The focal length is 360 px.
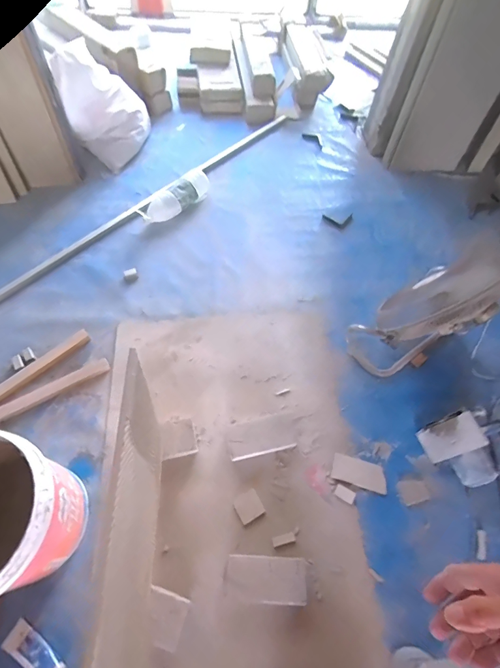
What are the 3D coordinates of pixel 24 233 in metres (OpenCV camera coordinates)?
(-0.885, -0.396, 1.431)

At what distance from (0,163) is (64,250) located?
432mm

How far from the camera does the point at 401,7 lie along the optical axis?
5.248 feet

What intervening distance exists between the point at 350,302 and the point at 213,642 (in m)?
1.033

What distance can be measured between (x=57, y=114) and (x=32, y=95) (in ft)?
0.290

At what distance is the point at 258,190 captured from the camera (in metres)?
1.518

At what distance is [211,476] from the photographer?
999 millimetres

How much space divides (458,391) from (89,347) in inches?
46.46

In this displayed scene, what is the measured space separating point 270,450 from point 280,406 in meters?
0.150

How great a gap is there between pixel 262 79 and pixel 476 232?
1.099 meters

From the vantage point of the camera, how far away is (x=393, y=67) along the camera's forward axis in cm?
134.6

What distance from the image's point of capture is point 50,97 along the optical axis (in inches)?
49.67

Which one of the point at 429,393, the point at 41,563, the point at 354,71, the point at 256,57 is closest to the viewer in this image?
the point at 41,563

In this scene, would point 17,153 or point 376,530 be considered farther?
point 17,153

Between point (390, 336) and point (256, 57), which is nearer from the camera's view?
point (390, 336)

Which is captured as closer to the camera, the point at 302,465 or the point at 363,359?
the point at 302,465

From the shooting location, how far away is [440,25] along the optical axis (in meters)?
1.144

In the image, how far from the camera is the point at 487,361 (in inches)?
46.59

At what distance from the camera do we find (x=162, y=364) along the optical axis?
1143 mm

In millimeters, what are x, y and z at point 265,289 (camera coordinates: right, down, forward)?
(54, -158, 1286)

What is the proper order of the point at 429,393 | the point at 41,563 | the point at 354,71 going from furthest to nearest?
the point at 354,71, the point at 429,393, the point at 41,563

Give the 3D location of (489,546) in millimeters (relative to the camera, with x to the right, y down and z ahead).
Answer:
(627, 554, 954)

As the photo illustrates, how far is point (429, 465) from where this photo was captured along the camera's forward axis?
1.070 meters
